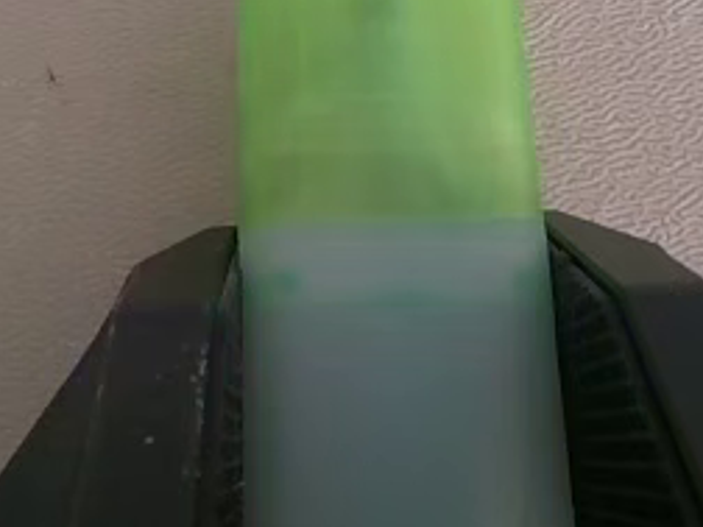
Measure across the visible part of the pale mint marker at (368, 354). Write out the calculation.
Actual size ≈ 2.4 cm
Edge pixels: (246, 354), (553, 354)
Size in the image = 553 - 246 = 307 px
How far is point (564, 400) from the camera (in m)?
0.08
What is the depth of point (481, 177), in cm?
8.8
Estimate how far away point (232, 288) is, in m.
0.09
